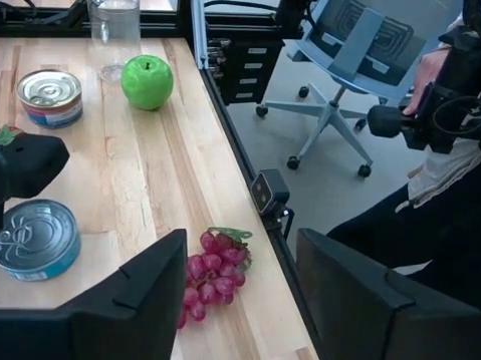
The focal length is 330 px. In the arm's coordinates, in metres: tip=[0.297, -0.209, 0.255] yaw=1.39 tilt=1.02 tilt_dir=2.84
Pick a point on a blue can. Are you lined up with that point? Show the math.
Blue can: pixel (34, 246)
Going straight down, the gripper lands: below the image
Offset right in the image ≈ -0.155 m
Offset up in the image ≈ 0.100 m
Image right, in the arm's axes = (cos(yaw), sin(yaw)) = (cos(1.39), sin(1.39)) = (0.180, 0.984)
Image up, in the arm's axes = (-sin(yaw), cos(yaw)) = (-0.984, 0.180)
Move = offset right × image right + offset up × image up = -0.155 × (0.180, 0.984) + 0.100 × (-0.984, 0.180) = (-0.126, -0.135) m
Target = tip + move = (0.297, -0.209) + (-0.126, -0.135) = (0.171, -0.344) m
Length of the move = √((-0.126)² + (-0.135)²) = 0.185 m
Lined up (within 0.02 m)? 0.185 ≥ 0.02, so no
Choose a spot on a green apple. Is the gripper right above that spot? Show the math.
Green apple: pixel (148, 78)
Going straight down, the gripper lands: below the image
Offset right in the image ≈ -0.072 m
Offset up in the image ≈ 0.363 m
Image right, in the arm's axes = (cos(yaw), sin(yaw)) = (cos(1.39), sin(1.39)) = (0.180, 0.984)
Image up, in the arm's axes = (-sin(yaw), cos(yaw)) = (-0.984, 0.180)
Move = offset right × image right + offset up × image up = -0.072 × (0.180, 0.984) + 0.363 × (-0.984, 0.180) = (-0.370, -0.006) m
Target = tip + move = (0.297, -0.209) + (-0.370, -0.006) = (-0.073, -0.215) m
Length of the move = √((-0.370)² + (-0.006)²) = 0.370 m
Lined up (within 0.02 m)? 0.370 ≥ 0.02, so no
